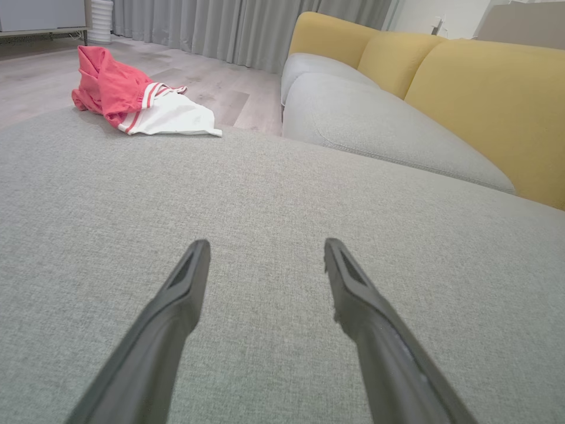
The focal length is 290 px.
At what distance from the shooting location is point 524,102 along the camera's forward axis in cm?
84.9

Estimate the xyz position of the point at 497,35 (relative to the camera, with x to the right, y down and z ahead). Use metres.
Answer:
(1.080, -0.890, 1.486)

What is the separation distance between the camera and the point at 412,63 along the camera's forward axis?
1.622 m

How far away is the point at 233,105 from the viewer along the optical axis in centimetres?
194.8

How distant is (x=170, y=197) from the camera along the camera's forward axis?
0.254 meters

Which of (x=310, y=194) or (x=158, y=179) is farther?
(x=310, y=194)

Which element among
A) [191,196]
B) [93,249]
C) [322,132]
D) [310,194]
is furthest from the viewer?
[322,132]

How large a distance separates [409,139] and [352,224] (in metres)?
0.565

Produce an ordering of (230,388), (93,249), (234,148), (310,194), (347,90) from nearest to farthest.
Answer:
(230,388)
(93,249)
(310,194)
(234,148)
(347,90)

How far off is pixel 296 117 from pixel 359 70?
74.75 inches

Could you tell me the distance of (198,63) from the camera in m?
2.910

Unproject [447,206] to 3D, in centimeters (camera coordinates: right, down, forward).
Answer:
(20.8, -0.7, 37.2)

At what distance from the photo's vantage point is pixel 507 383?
193 mm

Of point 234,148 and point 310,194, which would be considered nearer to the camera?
point 310,194

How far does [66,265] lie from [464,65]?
1458 millimetres

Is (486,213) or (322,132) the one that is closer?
(486,213)

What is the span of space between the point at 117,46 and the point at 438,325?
11.345 feet

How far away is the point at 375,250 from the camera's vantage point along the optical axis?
0.856 feet

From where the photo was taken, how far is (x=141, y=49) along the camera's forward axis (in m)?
2.877

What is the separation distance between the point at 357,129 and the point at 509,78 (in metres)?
0.606

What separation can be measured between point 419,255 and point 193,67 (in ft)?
9.771

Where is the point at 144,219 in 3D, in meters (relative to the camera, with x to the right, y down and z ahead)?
(-0.111, 0.006, 0.224)

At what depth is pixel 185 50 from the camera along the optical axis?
3377mm
